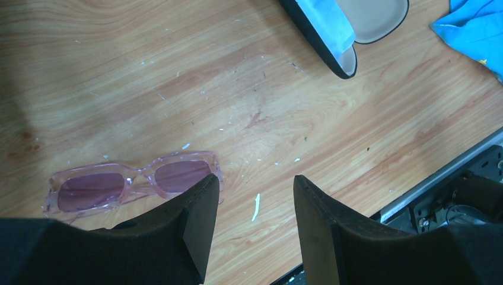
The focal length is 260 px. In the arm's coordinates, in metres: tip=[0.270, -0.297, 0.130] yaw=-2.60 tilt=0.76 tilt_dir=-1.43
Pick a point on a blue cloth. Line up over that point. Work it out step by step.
Blue cloth: at (468, 29)
Where the gripper would land: (215, 142)
Gap right in the picture ~ 0.306 m
Gap up in the picture ~ 0.133 m
Picture right, in the arm's axes = (cos(yaw), sin(yaw)) = (cos(-2.60), sin(-2.60)) = (-0.857, -0.516)
Picture up, in the arm's axes = (-sin(yaw), cos(yaw)) = (0.516, -0.857)
Move = gap right * picture right + gap up * picture up = 0.306 * (-0.857, -0.516) + 0.133 * (0.516, -0.857) = (-0.194, -0.272) m
Goal = tip + move = (0.270, -0.297) + (-0.194, -0.272) = (0.076, -0.569) m
Length of the move = sqrt((-0.194)**2 + (-0.272)**2) = 0.334 m
Lined up already (within 0.02 m)? 0.334 >= 0.02, so no
